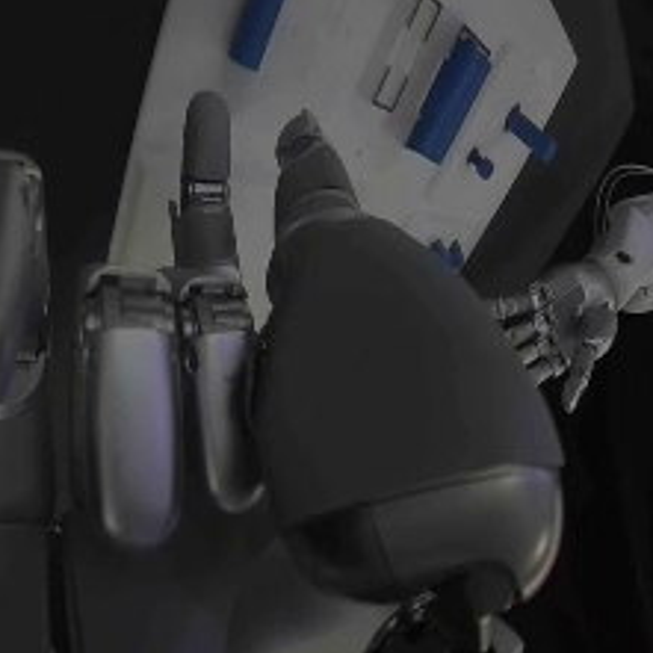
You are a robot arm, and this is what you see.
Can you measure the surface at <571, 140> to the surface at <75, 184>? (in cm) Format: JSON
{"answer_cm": 55.0}
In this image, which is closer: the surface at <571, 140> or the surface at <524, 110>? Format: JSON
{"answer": "surface at <524, 110>"}
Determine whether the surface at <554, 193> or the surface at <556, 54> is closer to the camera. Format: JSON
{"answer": "surface at <556, 54>"}
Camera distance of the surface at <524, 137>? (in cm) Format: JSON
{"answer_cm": 29.2}
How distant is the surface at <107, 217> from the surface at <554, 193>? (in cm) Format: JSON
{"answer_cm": 57.4}
